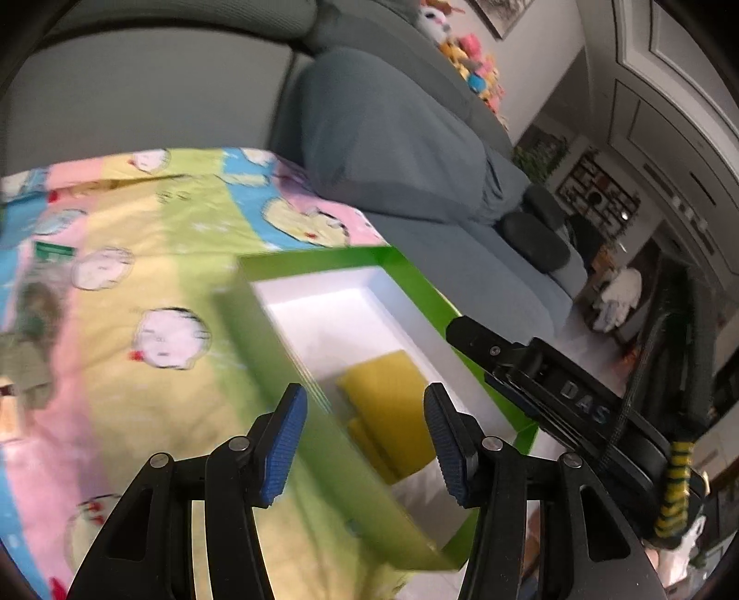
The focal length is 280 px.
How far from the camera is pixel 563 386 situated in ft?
0.276

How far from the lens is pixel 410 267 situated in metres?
0.326

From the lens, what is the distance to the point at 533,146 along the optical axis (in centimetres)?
324.1

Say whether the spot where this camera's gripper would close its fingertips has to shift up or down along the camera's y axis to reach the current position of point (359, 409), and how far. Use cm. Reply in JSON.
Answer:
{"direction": "down", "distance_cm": 3.2}

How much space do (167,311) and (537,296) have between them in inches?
39.17

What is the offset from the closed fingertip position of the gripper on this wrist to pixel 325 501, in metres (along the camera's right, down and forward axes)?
(-0.029, 0.101, 0.046)

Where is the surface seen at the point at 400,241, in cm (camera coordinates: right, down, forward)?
(7.1, -15.1, 56.3)

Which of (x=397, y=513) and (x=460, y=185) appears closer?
(x=397, y=513)

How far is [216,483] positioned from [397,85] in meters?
0.650

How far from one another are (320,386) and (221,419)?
9.1 cm

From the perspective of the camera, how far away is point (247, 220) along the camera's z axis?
0.370 m

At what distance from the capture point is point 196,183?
38.4 centimetres

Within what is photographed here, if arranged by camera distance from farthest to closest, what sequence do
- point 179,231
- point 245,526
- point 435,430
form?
point 179,231 > point 435,430 > point 245,526

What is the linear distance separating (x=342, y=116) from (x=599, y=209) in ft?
14.925

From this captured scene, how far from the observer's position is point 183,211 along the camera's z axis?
327 millimetres

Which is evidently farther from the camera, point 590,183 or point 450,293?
point 590,183

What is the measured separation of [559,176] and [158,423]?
4985 mm

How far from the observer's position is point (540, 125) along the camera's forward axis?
303.7 cm

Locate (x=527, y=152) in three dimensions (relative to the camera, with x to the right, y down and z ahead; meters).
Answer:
(1.171, -1.184, 1.566)

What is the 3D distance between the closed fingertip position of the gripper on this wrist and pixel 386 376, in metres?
0.080

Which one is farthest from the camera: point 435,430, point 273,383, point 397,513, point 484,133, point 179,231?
point 484,133

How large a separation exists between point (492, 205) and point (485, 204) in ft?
0.215

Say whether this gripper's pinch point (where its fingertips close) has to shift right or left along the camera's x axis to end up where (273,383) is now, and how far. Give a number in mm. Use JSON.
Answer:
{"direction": "left", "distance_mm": 67}

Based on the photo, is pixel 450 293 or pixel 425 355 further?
pixel 450 293

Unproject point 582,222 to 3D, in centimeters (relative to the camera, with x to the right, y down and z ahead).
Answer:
(236.2, -102.0, 230.6)

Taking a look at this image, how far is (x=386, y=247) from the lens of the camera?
330 millimetres

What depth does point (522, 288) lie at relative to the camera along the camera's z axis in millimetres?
797
